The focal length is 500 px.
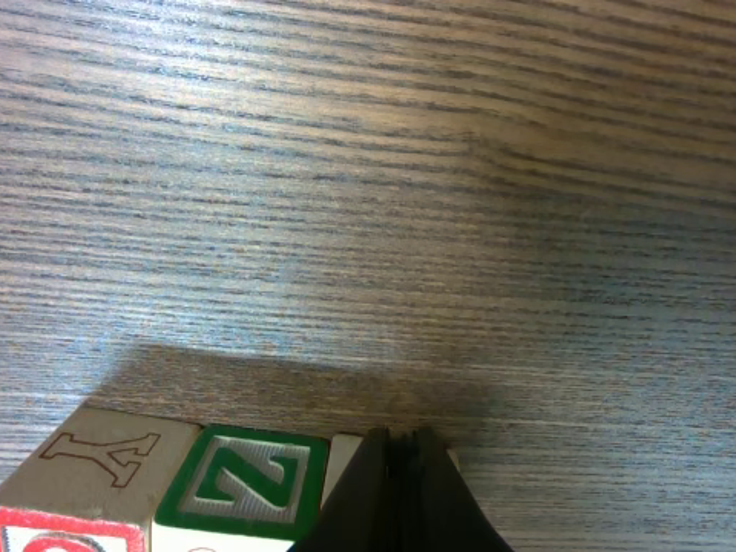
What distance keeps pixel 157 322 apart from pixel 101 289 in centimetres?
1.3

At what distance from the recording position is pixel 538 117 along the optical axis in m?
0.093

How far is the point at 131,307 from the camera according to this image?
112 millimetres

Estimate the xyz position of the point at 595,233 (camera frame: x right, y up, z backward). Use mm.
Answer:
(48, 9, -100)

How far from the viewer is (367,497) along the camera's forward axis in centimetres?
6.6

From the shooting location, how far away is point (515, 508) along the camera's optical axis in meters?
0.126

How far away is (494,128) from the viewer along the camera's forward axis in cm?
9.4

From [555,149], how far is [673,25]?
30 mm

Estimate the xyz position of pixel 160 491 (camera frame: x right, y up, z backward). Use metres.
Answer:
(-0.040, -0.042, -0.099)

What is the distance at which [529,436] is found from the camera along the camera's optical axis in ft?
0.388

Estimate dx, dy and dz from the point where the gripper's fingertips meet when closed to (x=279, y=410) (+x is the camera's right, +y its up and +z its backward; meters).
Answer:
(-0.027, 0.002, -0.024)

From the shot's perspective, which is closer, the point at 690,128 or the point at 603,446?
the point at 690,128

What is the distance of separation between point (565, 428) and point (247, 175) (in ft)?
0.304

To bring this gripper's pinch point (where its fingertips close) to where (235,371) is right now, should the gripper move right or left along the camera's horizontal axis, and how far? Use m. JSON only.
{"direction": "left", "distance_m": 0.037}

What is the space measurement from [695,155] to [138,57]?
0.108 metres

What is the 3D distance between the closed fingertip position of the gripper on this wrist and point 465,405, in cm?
2.7

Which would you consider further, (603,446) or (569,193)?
(603,446)

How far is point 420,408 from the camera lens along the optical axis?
0.384ft

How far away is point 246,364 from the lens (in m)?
0.115

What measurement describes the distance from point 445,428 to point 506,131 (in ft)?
0.229

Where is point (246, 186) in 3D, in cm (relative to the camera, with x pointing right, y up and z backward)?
(-2.4, 1.8, -10.1)

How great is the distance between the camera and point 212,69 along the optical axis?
0.309ft

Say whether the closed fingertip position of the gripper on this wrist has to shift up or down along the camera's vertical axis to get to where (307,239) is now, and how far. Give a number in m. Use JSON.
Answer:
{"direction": "up", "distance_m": 0.041}

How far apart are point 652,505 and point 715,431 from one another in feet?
0.085
